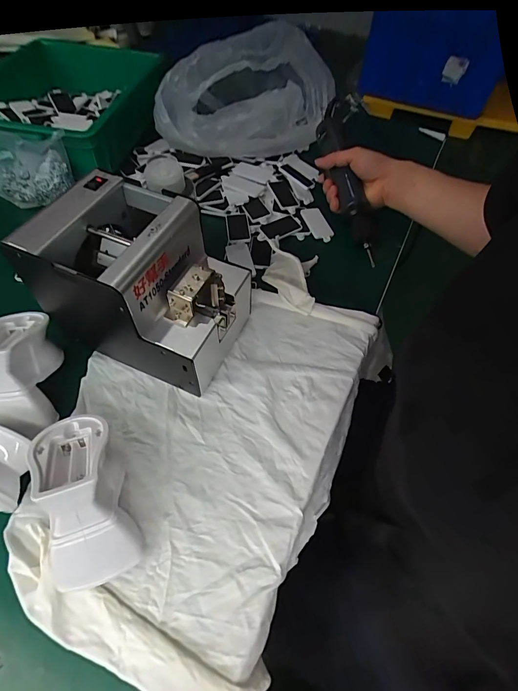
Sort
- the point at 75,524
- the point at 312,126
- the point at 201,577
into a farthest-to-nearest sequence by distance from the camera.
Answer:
the point at 312,126 > the point at 201,577 > the point at 75,524

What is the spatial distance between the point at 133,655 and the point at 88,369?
0.258 meters

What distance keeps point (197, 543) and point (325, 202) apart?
1.600 ft

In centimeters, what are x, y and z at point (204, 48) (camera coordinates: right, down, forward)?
(-7.8, -42.6, 52.3)

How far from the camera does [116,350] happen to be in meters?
0.408

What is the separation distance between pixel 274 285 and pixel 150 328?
17.0 cm

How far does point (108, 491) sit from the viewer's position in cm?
29.6

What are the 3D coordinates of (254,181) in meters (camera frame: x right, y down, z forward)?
(-0.007, -0.260, 0.577)

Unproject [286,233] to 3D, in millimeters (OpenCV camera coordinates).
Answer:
(40, -160, 524)

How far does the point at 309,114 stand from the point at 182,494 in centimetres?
65.7

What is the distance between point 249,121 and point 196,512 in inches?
23.20

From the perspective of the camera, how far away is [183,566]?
1.009 ft

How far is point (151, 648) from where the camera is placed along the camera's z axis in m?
0.272

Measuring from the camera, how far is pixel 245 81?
57.3cm

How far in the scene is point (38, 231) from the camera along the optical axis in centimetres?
31.6

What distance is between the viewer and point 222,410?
38.4 cm

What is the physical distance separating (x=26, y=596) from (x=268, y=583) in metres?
0.191

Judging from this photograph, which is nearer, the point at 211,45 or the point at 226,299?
the point at 226,299

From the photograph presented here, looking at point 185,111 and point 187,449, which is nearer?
point 187,449

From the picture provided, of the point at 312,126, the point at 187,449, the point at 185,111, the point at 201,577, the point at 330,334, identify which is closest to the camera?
the point at 201,577

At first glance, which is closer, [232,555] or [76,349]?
[232,555]

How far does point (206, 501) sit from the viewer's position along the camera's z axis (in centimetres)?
33.6

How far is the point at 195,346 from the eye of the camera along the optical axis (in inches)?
13.09
